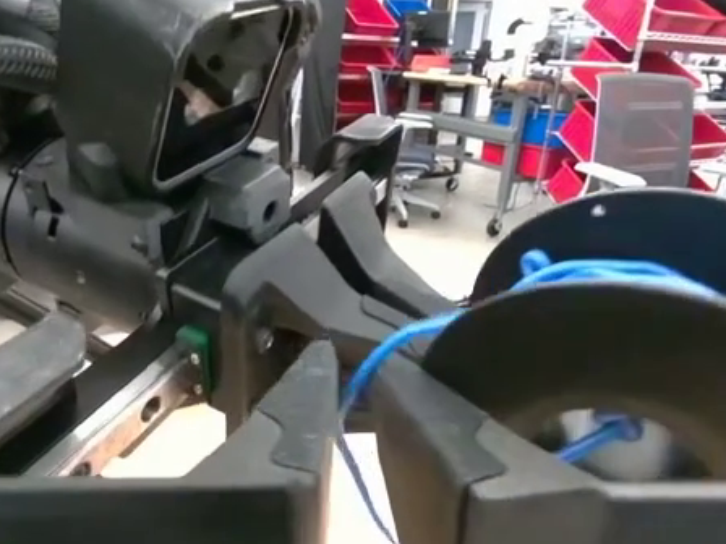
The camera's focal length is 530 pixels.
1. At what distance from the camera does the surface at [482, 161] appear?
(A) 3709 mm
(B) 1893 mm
A
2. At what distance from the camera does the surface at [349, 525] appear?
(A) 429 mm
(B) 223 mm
A
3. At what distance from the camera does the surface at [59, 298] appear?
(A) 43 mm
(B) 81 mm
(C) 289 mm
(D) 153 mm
D
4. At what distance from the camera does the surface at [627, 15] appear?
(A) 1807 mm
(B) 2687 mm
B
